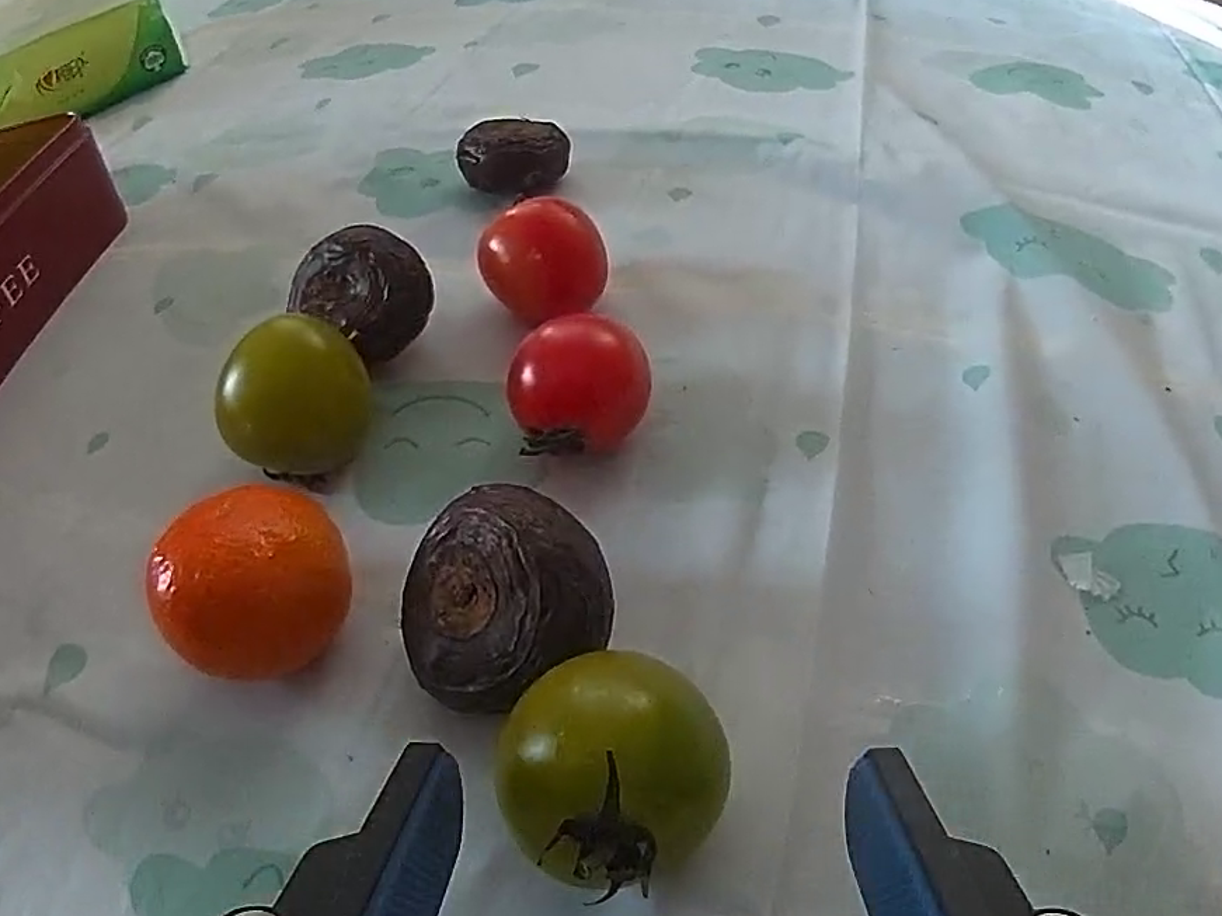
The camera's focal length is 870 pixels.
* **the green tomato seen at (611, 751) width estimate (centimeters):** 3.5
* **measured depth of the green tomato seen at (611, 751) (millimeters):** 116
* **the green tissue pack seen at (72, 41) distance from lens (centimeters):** 32.7
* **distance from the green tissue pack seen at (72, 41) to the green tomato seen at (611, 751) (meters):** 0.471
